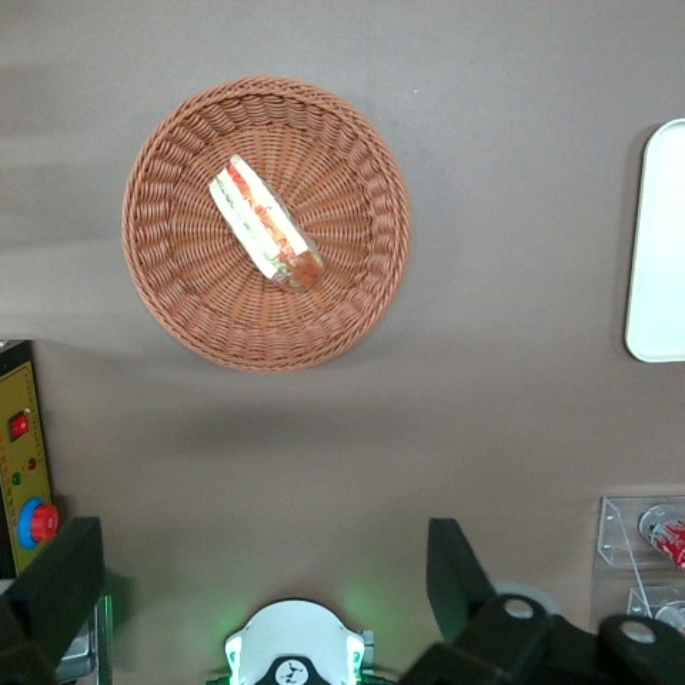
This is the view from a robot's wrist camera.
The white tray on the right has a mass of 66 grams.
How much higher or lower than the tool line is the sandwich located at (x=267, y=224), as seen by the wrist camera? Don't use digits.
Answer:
Up eleven centimetres.
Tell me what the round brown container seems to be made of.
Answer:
It seems to be made of woven wicker.
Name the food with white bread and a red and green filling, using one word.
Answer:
Sandwich
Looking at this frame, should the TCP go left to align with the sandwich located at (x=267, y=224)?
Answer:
Yes.
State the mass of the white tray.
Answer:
The white tray has a mass of 66 grams.
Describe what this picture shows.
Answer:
A wrapped sandwich lies in a round wicker basket on a grey surface, with a white tray, cans in a clear rack, a yellow control panel and dark gripper parts around the edges.
